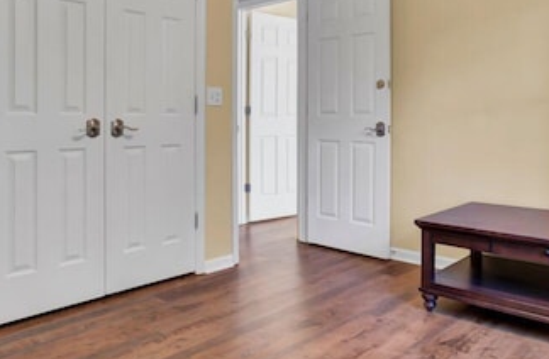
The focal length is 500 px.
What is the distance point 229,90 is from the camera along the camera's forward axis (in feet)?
10.9

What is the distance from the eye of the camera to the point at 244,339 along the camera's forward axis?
92.4 inches

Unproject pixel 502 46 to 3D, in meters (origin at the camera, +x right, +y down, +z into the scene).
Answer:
(1.38, -0.81, 2.85)

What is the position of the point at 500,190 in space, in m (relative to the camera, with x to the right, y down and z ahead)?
(1.38, 0.06, 2.94)

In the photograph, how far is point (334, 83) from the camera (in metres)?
3.67

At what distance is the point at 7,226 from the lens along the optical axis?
2.53 m

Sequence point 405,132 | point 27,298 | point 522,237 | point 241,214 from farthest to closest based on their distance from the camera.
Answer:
1. point 241,214
2. point 405,132
3. point 27,298
4. point 522,237

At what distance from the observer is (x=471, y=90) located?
3.02 meters

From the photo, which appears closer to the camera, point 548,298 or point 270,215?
point 548,298

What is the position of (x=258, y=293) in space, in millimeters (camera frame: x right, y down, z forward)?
(-77, 633, 2934)

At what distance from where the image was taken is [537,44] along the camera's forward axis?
2.70m

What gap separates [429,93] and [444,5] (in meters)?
0.58

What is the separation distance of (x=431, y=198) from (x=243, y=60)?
2.37 metres

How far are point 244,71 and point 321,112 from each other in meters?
1.31

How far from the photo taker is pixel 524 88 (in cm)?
278

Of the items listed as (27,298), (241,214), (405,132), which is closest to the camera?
(27,298)

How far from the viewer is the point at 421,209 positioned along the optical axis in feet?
11.0

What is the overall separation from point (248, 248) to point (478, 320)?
1.94 m

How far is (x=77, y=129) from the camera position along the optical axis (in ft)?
8.88

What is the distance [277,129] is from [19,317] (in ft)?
9.78

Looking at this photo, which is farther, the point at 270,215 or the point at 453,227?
the point at 270,215

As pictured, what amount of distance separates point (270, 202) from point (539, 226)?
3.01 m

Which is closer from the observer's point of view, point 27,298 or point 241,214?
point 27,298
